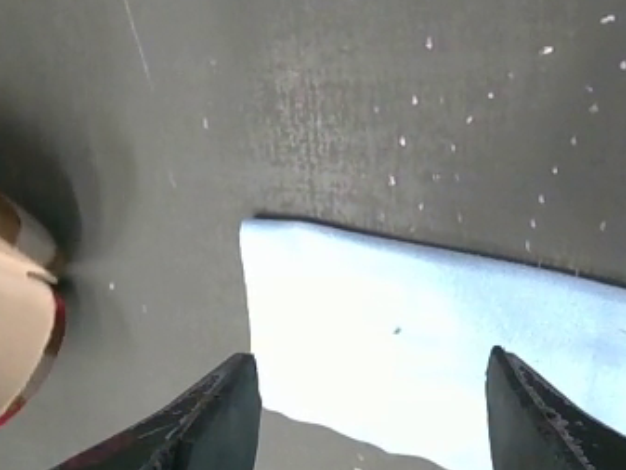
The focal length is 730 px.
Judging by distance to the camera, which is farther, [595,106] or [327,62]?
[327,62]

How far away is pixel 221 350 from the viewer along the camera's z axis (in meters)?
0.259

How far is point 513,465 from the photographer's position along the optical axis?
11.7 centimetres

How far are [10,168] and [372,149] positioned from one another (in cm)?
14.9

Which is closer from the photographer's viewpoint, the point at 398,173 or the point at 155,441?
the point at 155,441

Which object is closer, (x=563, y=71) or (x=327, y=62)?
(x=563, y=71)

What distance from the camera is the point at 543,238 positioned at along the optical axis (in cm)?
19.1

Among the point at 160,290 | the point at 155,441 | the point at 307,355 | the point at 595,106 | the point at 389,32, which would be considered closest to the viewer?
the point at 155,441

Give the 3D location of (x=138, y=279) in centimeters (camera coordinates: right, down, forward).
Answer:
(-6.2, 1.6, 26.8)

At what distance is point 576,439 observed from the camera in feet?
0.312

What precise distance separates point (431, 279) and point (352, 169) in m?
0.039

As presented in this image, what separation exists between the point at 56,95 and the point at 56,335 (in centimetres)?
8.6

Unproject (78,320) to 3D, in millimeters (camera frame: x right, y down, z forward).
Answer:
(-89, 33, 290)

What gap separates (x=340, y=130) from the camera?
211 millimetres

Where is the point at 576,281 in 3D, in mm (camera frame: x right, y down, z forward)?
(70, 12, 188)

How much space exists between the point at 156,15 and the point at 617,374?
0.172 meters

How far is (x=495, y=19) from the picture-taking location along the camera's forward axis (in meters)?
0.181

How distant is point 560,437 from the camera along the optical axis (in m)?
0.096

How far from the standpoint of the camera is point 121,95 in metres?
0.247

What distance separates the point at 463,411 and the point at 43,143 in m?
0.174

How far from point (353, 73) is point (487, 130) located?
0.041 m

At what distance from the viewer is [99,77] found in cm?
24.9

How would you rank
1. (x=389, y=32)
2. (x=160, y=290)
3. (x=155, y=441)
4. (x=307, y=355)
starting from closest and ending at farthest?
(x=155, y=441), (x=389, y=32), (x=307, y=355), (x=160, y=290)
